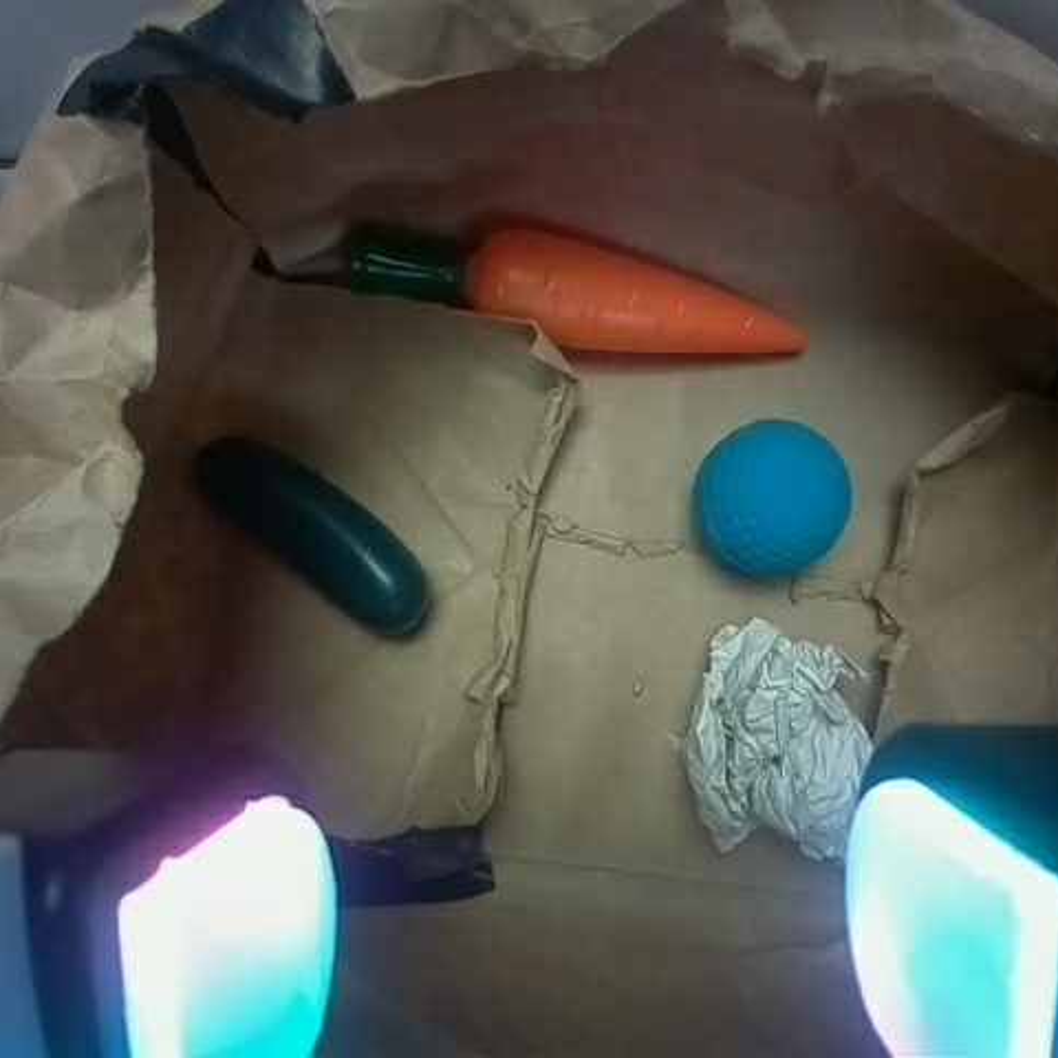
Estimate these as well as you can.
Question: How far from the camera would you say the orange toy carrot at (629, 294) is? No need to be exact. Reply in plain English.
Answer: Relative to the camera, the orange toy carrot at (629, 294) sits at a depth of 193 mm.

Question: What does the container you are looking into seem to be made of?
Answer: It seems to be made of brown paper.

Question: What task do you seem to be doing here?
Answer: Picking items from or placing them in a bag

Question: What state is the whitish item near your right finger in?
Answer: Crumpled up

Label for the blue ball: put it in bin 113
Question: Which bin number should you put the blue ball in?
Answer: Bin 113

